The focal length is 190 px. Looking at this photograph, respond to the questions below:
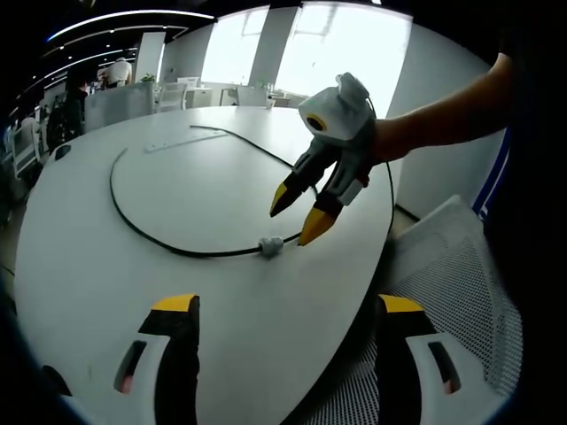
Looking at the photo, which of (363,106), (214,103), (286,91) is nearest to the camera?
(363,106)

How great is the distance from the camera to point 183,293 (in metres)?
0.169

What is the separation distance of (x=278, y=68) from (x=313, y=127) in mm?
3255

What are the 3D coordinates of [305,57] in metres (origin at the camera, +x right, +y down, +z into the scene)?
(0.286, -2.444, 2.160)

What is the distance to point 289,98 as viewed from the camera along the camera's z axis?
2.592 m

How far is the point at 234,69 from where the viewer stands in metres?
2.929

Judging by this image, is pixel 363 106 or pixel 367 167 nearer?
pixel 363 106

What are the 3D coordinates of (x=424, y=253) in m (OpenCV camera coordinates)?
(0.235, 0.067, 0.252)

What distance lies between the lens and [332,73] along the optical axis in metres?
2.070

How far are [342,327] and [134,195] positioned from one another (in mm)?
388

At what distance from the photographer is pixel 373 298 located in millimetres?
242

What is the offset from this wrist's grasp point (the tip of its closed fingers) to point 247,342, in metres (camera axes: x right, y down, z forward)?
(-0.042, 0.066, 0.034)

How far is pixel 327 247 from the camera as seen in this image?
0.920 feet

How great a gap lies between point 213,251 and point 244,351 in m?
0.130

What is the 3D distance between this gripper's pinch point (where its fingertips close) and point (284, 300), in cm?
9.0

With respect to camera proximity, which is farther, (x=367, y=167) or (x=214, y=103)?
(x=214, y=103)

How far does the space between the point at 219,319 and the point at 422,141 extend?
32.8 cm

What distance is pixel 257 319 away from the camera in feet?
0.564

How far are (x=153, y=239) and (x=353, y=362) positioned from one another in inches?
11.52

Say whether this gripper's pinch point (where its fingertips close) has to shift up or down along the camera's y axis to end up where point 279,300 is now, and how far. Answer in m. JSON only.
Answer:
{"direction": "down", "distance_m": 0.038}

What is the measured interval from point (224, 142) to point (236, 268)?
1.442 ft

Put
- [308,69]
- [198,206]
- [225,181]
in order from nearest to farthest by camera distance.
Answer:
[198,206] < [225,181] < [308,69]

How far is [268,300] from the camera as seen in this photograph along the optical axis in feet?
0.631

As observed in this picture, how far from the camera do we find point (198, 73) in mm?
3453

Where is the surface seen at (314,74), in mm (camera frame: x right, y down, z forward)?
(409, -2107, 2232)

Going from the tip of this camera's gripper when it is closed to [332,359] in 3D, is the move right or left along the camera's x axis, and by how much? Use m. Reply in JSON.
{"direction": "right", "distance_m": 0.048}
